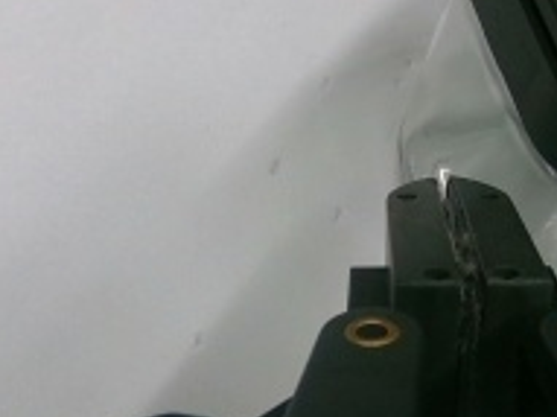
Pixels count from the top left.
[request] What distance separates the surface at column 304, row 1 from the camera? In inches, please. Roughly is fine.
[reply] That's 9 inches.
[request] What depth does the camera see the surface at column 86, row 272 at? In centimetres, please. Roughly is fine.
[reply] I'd say 16 centimetres.
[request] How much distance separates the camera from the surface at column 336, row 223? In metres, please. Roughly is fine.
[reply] Looks like 0.17 metres.
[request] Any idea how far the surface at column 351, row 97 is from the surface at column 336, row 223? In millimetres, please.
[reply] Roughly 46 millimetres.
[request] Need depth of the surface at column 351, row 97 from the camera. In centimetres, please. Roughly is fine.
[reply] Somewhere near 20 centimetres.
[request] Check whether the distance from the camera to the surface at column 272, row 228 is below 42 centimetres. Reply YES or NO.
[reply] YES
